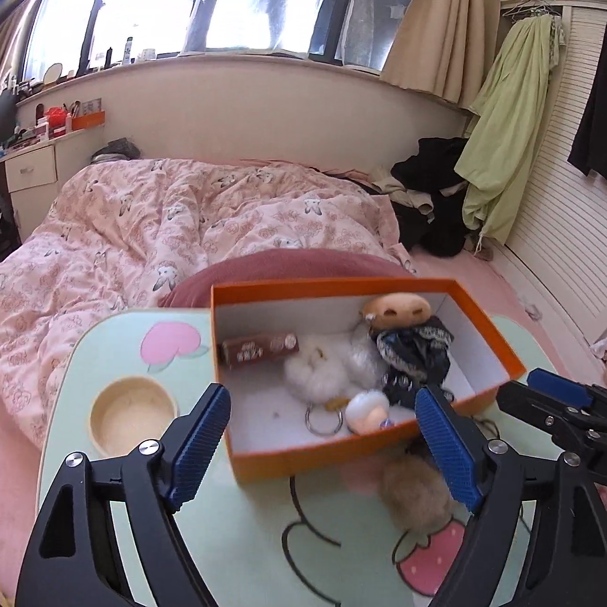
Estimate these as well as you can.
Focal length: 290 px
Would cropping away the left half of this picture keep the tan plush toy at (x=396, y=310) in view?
Yes

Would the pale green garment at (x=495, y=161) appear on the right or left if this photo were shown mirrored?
Left

